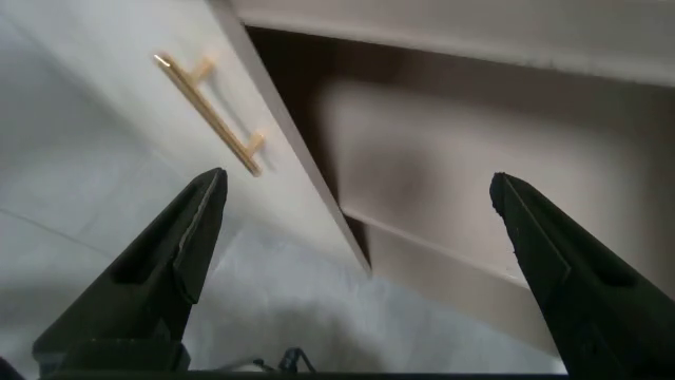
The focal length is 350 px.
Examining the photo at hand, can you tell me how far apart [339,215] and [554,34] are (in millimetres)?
395

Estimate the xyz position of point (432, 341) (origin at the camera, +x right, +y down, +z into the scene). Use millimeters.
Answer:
(203, 326, 733)

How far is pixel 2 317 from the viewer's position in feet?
1.855

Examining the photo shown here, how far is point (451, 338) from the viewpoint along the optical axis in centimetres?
72.6

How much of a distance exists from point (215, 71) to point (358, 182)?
25.7 centimetres

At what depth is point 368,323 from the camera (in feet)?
2.573

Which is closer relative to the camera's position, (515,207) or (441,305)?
(515,207)

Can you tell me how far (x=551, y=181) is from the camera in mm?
418

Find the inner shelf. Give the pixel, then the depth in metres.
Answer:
[454,148], 0.472 metres

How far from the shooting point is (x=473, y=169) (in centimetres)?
45.0

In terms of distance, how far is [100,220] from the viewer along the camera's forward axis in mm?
646

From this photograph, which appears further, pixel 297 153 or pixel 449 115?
pixel 449 115

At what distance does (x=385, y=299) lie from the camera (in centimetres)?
80.0

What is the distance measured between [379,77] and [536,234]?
50.4cm

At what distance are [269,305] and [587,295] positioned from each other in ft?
2.836

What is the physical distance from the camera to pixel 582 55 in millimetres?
109

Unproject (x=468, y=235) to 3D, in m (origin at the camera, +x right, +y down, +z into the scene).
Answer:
(0.157, 0.056, 0.413)

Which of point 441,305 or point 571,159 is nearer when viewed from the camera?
point 571,159
